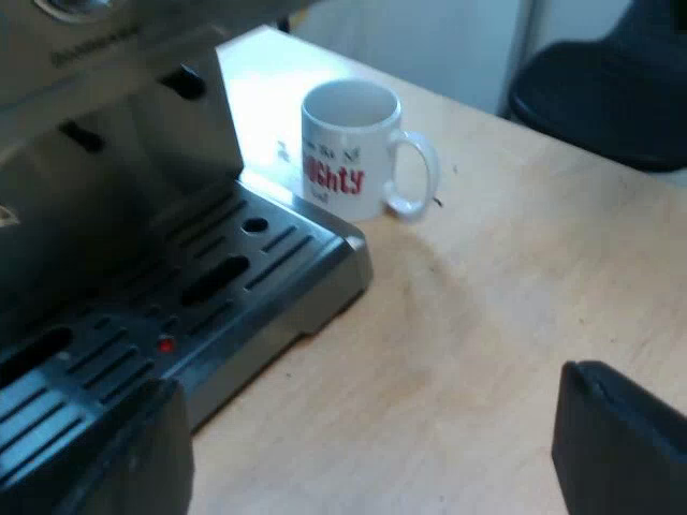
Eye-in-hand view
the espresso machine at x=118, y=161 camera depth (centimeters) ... 41
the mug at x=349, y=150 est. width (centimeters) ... 11
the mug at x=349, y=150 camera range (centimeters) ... 50
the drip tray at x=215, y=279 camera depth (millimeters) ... 425
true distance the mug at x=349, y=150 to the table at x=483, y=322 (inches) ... 6
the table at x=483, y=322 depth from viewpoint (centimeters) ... 48
